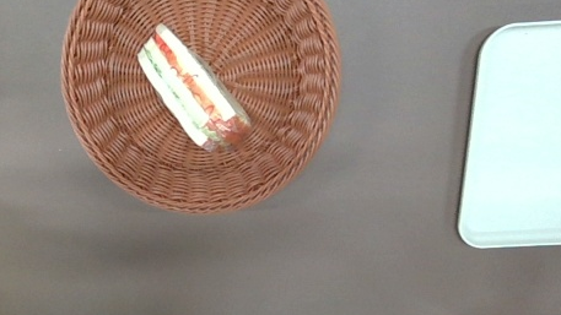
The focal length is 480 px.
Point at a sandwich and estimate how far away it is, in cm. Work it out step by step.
Location: (192, 88)
Endpoints: (169, 108), (210, 72)
Apparent span = √((210 - 169)² + (108 - 72)²) = 55 px
Actual span ≈ 5.3 cm
Depth = focal length × actual span / apparent span = 480 × 5.3 / 55 = 46.3 cm
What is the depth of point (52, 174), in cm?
59.5
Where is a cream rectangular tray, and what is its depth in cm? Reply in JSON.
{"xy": [537, 125], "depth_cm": 55.4}
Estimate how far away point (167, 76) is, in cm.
47.9
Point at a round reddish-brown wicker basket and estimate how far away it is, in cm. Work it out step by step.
Location: (108, 137)
Endpoints: (61, 68), (340, 68)
Apparent span = 340 - 61 = 279 px
Actual span ≈ 28.9 cm
Depth = focal length × actual span / apparent span = 480 × 28.9 / 279 = 49.7 cm
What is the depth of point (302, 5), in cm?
47.6
